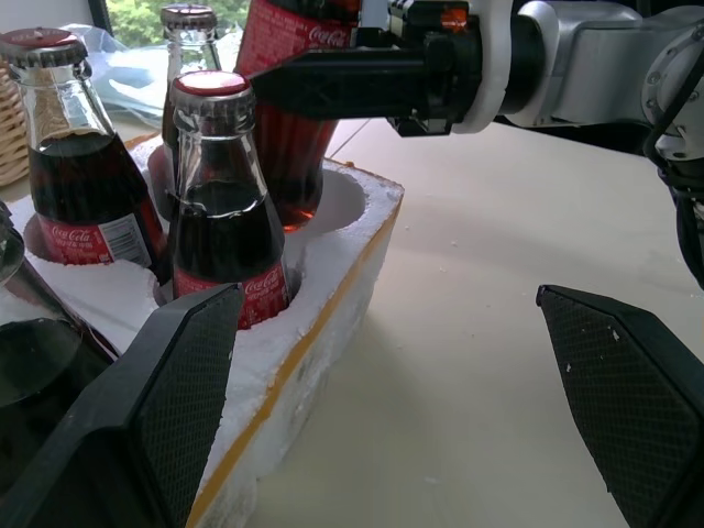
Query: Check whether the distance from the camera to pixel (95, 164) is below 3 inches.
Result: No.
Query: Does pixel (513, 97) lie farther from the camera than pixel (364, 316)?
Result: No.
Query: In this picture, how far from the camera is pixel (325, 259) in inches? A rough figure will do. Tell me briefly.
Result: About 8 inches from the camera.
